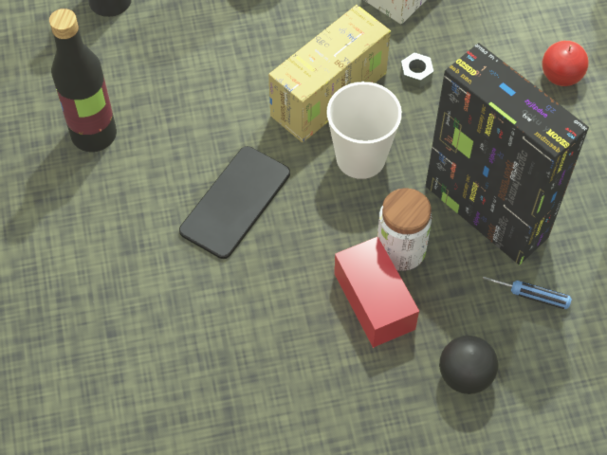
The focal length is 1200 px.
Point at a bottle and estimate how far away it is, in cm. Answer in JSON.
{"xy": [81, 86], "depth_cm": 143.3}
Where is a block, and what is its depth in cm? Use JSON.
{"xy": [376, 292], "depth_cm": 139.7}
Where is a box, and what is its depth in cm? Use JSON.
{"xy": [327, 71], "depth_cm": 150.2}
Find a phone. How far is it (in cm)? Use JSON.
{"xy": [234, 202], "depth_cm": 150.7}
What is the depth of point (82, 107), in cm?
146.8
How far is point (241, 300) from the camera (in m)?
1.449
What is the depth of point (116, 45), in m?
1.638
